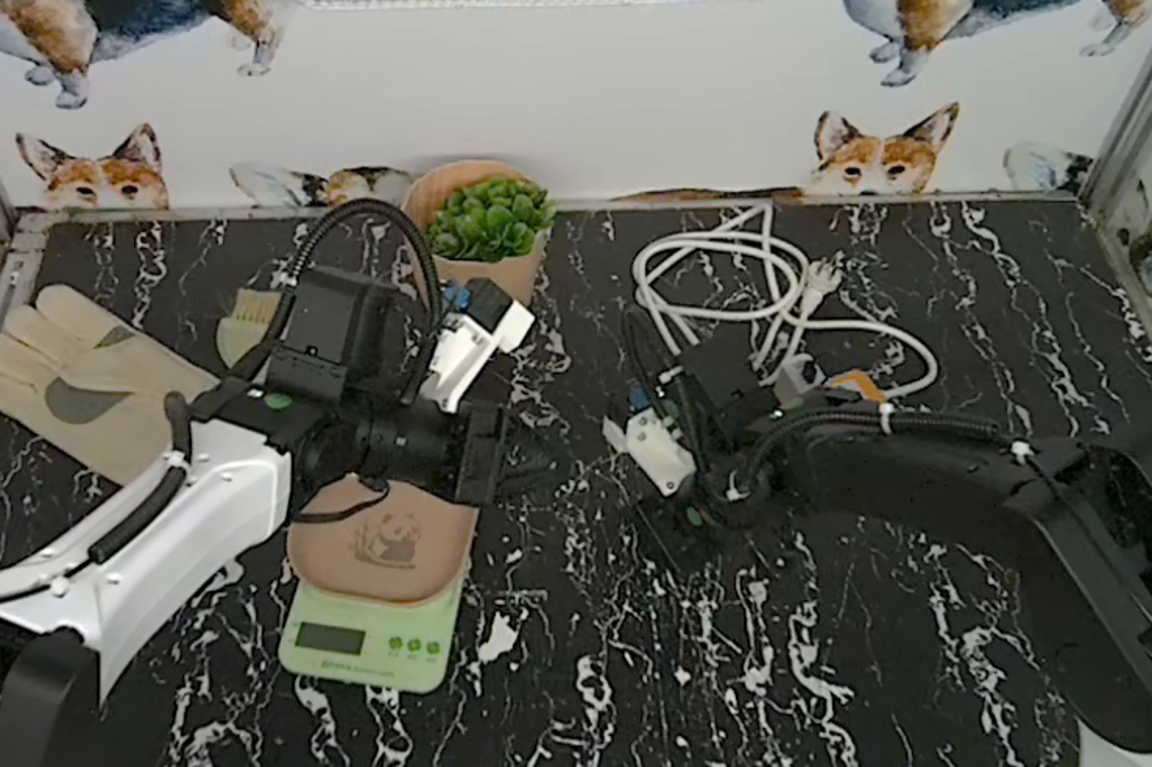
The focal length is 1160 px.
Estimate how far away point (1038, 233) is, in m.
1.23
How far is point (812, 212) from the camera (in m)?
1.24
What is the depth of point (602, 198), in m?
1.28
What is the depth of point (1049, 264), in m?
1.20
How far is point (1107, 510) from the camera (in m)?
0.58
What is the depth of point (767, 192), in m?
1.29
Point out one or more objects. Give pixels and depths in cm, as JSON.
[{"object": "green electronic scale", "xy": [326, 636], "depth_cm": 92.0}, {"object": "beige work glove", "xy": [72, 373], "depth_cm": 109.0}, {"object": "white power strip cable", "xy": [738, 293], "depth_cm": 117.3}, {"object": "pink pot with green plant", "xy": [479, 219], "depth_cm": 104.4}, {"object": "pink square bowl", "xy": [368, 538], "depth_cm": 95.2}]
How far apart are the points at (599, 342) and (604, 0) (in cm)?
34.3
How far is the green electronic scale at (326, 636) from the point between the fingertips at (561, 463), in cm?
25.5
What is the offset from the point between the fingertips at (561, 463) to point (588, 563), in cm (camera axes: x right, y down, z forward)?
2.9, 10.4, 15.3
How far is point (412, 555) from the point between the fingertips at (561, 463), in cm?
19.2
